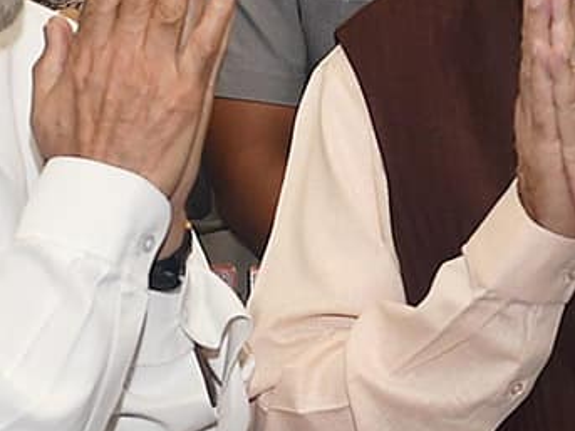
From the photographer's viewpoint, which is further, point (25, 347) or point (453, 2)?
point (453, 2)

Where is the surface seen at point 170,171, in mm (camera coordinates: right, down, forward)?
(-93, -35, 1757)

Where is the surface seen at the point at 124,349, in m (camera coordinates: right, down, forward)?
(-0.13, 0.10, 1.73)

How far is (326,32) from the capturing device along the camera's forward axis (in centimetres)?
306

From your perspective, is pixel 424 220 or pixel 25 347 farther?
pixel 424 220

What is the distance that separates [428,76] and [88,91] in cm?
63

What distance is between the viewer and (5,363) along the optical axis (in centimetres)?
167

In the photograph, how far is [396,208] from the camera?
2.28 m

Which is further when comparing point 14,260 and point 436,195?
point 436,195

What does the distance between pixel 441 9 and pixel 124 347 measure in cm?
77

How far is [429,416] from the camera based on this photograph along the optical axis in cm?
214

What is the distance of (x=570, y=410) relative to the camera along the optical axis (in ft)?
7.31

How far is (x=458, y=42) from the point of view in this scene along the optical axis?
2.34m

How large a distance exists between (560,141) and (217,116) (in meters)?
1.05

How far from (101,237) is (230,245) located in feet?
4.51

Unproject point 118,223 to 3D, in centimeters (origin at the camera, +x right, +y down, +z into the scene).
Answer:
(-13, 1, 171)

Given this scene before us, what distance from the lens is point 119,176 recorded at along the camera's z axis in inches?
67.9

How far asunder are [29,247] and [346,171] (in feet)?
2.10

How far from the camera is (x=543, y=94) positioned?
201 cm

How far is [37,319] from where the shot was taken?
168cm

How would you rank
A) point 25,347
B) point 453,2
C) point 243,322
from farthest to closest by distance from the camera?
1. point 453,2
2. point 243,322
3. point 25,347

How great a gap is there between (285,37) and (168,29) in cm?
126

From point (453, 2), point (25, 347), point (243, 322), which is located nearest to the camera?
point (25, 347)
